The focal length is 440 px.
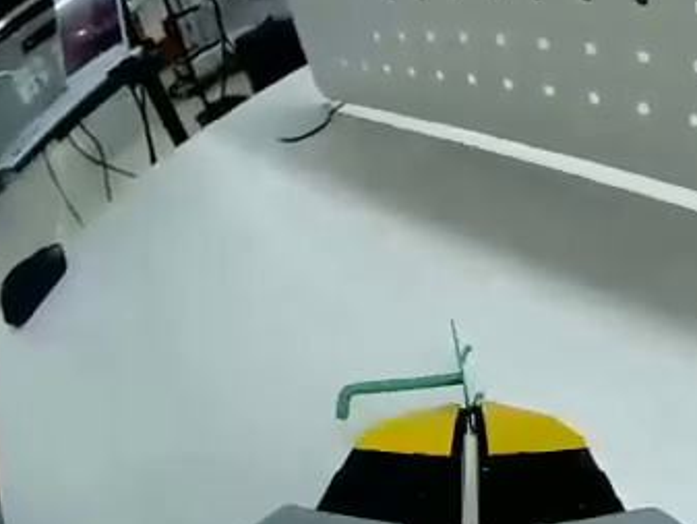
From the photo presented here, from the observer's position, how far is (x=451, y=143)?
275 mm

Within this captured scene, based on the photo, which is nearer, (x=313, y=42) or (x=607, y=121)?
(x=607, y=121)

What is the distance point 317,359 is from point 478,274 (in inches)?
3.25

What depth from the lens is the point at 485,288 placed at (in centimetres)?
18.5

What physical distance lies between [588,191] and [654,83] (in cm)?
7.1

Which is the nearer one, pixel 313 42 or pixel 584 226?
pixel 584 226

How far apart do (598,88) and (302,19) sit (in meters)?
0.257

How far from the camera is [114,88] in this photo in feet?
1.792

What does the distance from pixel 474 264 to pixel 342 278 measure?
68 millimetres

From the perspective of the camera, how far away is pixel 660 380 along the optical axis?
0.122 meters

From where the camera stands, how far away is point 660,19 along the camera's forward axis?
11.8cm

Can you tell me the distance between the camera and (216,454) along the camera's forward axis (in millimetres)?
177

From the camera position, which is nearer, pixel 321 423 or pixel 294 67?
pixel 321 423

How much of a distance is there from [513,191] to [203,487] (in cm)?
21.5

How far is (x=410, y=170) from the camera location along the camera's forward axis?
27.0cm

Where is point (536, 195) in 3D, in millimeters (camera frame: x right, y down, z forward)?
(98, -34, 212)

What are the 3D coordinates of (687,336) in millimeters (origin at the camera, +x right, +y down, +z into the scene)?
(123, 33, 126)

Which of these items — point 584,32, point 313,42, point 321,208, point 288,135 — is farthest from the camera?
point 288,135

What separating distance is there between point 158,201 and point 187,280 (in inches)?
5.91

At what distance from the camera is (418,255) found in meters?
0.215

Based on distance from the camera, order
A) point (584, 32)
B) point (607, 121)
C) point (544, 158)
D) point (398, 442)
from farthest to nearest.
point (544, 158) > point (607, 121) > point (584, 32) > point (398, 442)

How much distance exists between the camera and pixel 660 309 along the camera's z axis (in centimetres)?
13.9

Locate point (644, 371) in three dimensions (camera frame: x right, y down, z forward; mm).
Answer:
(102, 44, 127)
